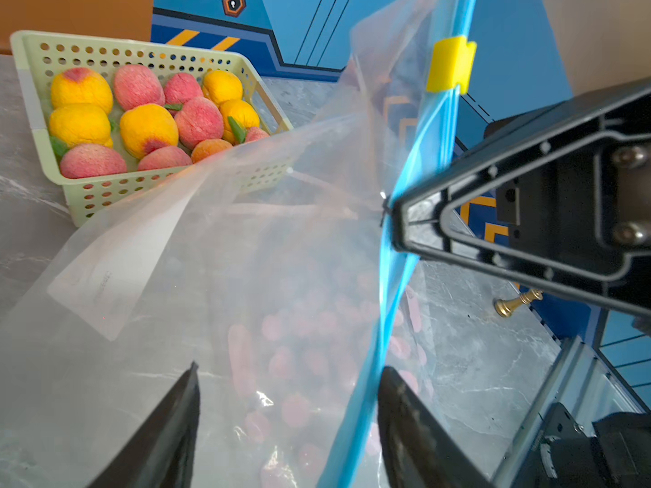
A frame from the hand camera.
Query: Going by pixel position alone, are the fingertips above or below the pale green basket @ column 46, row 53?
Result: Below.
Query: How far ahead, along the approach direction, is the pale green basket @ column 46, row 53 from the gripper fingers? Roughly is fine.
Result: 33 centimeters.
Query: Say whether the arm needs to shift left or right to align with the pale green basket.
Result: Left.
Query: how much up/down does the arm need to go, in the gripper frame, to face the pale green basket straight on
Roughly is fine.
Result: 8 centimeters up.
